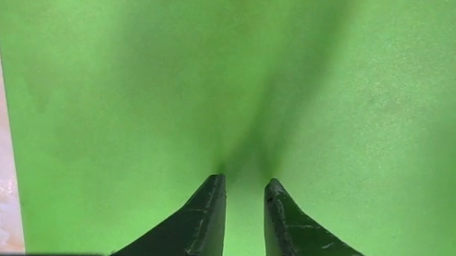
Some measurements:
Give the along-axis distance from the fingertip plane to the paler green rectangle. Give it in centimetres.
Answer: Roughly 2.5 cm.
What's the lateral misalignment of the paler green rectangle relative to the jaws? Give it in centimetres.
Answer: Around 4.4 cm to the right.
